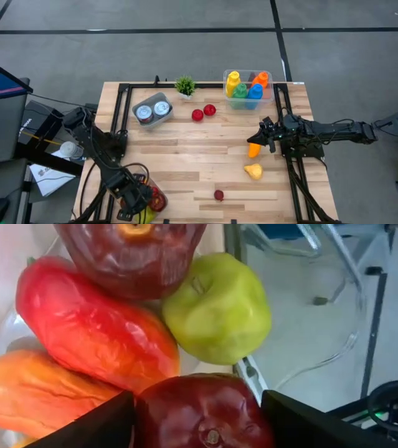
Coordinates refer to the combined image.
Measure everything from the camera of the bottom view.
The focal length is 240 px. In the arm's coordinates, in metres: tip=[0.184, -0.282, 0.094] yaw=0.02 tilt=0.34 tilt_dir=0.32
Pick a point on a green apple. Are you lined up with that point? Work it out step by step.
Green apple: pixel (219, 308)
Where the gripper would land: (202, 401)
Offset right in the picture ≈ 0.024 m
Offset up in the picture ≈ 0.041 m
Picture right, in the arm's axes = (cos(yaw), sin(yaw)) = (cos(0.02), sin(0.02)) = (1.000, 0.020)
Picture up, in the arm's axes = (-sin(yaw), cos(yaw)) = (-0.020, 1.000)
Move = offset right × picture right + offset up × picture up = 0.024 × (1.000, 0.020) + 0.041 × (-0.020, 1.000) = (0.023, 0.041) m
Target = tip + move = (0.184, -0.282) + (0.023, 0.041) = (0.207, -0.241) m
Distance to move = √(0.023² + 0.041²) = 0.047 m
Lined up (within 0.02 m)? 0.047 ≥ 0.02, so no
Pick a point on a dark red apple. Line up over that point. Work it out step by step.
Dark red apple: pixel (205, 434)
Where the gripper would land: (202, 401)
Offset right in the picture ≈ -0.010 m
Offset up in the picture ≈ 0.000 m
Picture right, in the arm's axes = (cos(yaw), sin(yaw)) = (cos(0.02), sin(0.02)) = (1.000, 0.020)
Picture up, in the arm's axes = (-sin(yaw), cos(yaw)) = (-0.020, 1.000)
Move = offset right × picture right + offset up × picture up = -0.010 × (1.000, 0.020) + 0.000 × (-0.020, 1.000) = (-0.010, 0.000) m
Target = tip + move = (0.184, -0.282) + (-0.010, 0.000) = (0.174, -0.282) m
Distance to move = √((-0.010)² + 0.000²) = 0.010 m
Lined up to begin with (within 0.02 m)? 0.010 < 0.02, so yes
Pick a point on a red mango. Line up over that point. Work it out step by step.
Red mango: pixel (93, 331)
Where the gripper would land: (202, 401)
Offset right in the picture ≈ -0.044 m
Offset up in the picture ≈ 0.029 m
Picture right, in the arm's axes = (cos(yaw), sin(yaw)) = (cos(0.02), sin(0.02)) = (1.000, 0.020)
Picture up, in the arm's axes = (-sin(yaw), cos(yaw)) = (-0.020, 1.000)
Move = offset right × picture right + offset up × picture up = -0.044 × (1.000, 0.020) + 0.029 × (-0.020, 1.000) = (-0.045, 0.028) m
Target = tip + move = (0.184, -0.282) + (-0.045, 0.028) = (0.139, -0.254) m
Distance to move = √((-0.045)² + 0.028²) = 0.053 m
Lined up to begin with (within 0.02 m)? 0.053 ≥ 0.02, so no
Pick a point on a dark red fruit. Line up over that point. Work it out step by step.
Dark red fruit: pixel (130, 253)
Where the gripper would land: (202, 401)
Offset right in the picture ≈ -0.026 m
Offset up in the picture ≈ 0.066 m
Picture right, in the arm's axes = (cos(yaw), sin(yaw)) = (cos(0.02), sin(0.02)) = (1.000, 0.020)
Picture up, in the arm's axes = (-sin(yaw), cos(yaw)) = (-0.020, 1.000)
Move = offset right × picture right + offset up × picture up = -0.026 × (1.000, 0.020) + 0.066 × (-0.020, 1.000) = (-0.027, 0.065) m
Target = tip + move = (0.184, -0.282) + (-0.027, 0.065) = (0.157, -0.217) m
Distance to move = √((-0.027)² + 0.065²) = 0.070 m
Lined up to begin with (within 0.02 m)? 0.070 ≥ 0.02, so no
